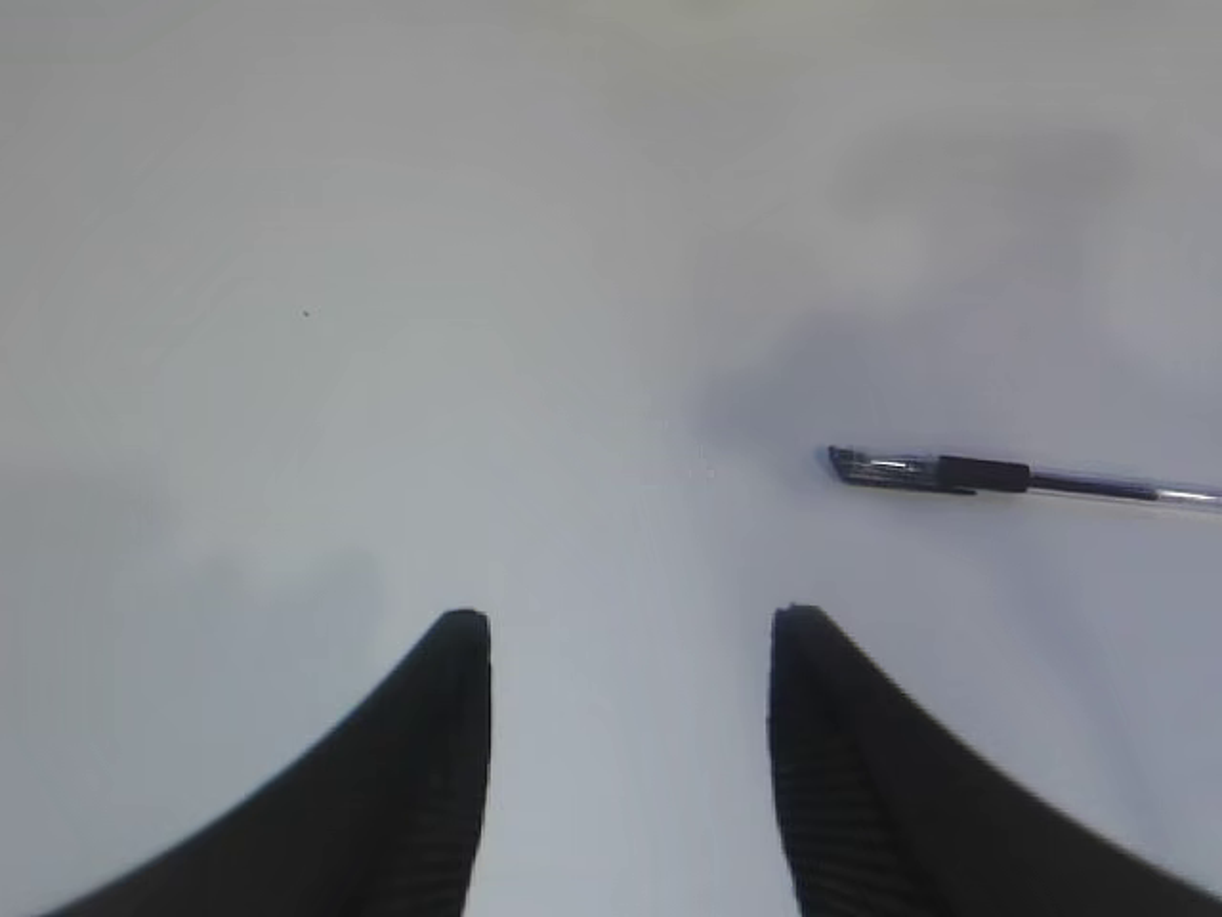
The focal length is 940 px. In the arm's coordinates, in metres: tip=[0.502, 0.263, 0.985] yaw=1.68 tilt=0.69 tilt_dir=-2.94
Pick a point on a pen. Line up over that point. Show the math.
Pen: at (1012, 480)
Spot straight below the gripper: (669, 716)
Error right in the image ≈ 0.121 m
Error up in the image ≈ 0.079 m
Image right, in the arm's axes = (cos(yaw), sin(yaw)) = (cos(1.68), sin(1.68)) = (-0.109, 0.994)
Image up, in the arm's axes = (-sin(yaw), cos(yaw)) = (-0.994, -0.109)
Move = error right * image right + error up * image up = 0.121 * (-0.109, 0.994) + 0.079 * (-0.994, -0.109) = (-0.092, 0.112) m
Goal = tip + move = (0.502, 0.263) + (-0.092, 0.112) = (0.410, 0.375) m
Distance to move = sqrt((-0.092)^2 + 0.112^2) = 0.145 m
Already lined up (within 0.02 m)? 0.145 >= 0.02, so no
